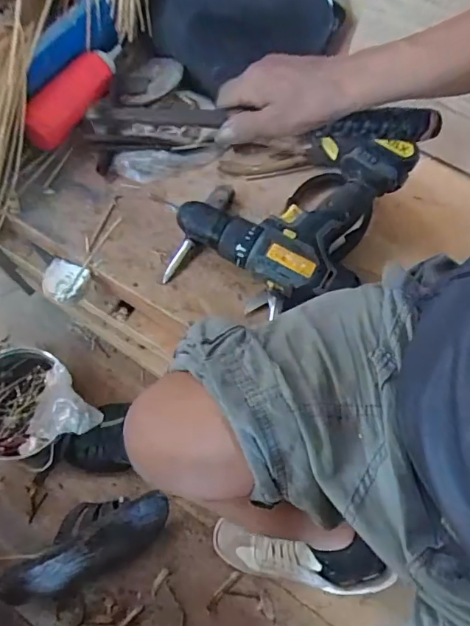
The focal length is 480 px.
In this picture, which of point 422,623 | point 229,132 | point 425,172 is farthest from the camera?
point 425,172

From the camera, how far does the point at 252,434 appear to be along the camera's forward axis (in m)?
0.39

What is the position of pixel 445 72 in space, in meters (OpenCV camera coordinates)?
(0.155, -0.177, 0.354)

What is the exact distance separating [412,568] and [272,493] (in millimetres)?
127

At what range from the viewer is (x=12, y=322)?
0.84 metres

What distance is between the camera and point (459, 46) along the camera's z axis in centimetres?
34.2

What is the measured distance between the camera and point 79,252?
57.3 centimetres

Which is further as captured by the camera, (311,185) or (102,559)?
(102,559)

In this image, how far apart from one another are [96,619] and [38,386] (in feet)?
1.17

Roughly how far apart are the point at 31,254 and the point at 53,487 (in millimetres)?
367

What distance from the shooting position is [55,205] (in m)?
0.59

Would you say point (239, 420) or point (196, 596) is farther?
point (196, 596)

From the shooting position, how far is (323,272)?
19.68 inches

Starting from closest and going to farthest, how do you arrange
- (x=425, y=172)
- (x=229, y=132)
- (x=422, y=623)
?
(x=422, y=623) → (x=229, y=132) → (x=425, y=172)

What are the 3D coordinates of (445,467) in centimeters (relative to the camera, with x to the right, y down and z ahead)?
(12.4, 9.1, 28.3)

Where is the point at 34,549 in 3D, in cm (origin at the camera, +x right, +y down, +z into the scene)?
(-30.0, 35.4, 72.0)

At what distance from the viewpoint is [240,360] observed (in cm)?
41.2

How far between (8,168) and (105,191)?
11.1 cm

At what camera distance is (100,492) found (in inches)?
29.40

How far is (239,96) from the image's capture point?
1.311 feet

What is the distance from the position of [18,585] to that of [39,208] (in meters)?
0.50

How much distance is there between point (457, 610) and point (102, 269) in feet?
1.52

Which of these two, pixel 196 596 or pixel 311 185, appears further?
pixel 196 596
